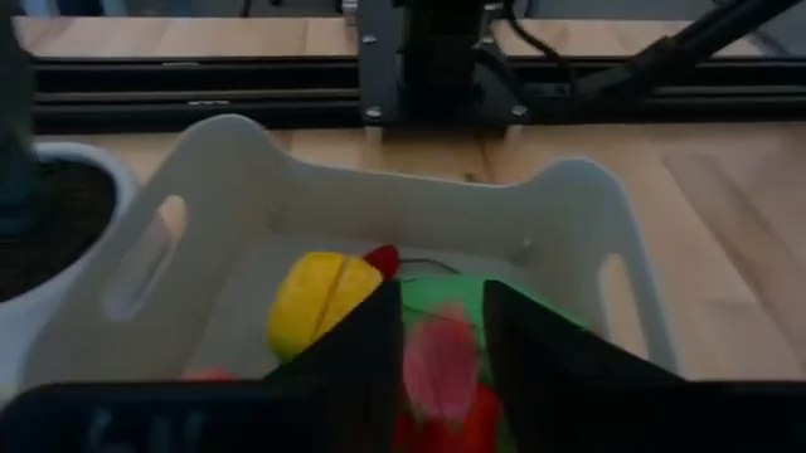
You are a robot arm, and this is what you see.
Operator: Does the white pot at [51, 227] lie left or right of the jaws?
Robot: left
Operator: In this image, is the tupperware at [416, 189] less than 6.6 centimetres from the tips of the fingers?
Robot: no
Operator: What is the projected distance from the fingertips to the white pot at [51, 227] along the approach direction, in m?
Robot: 0.052
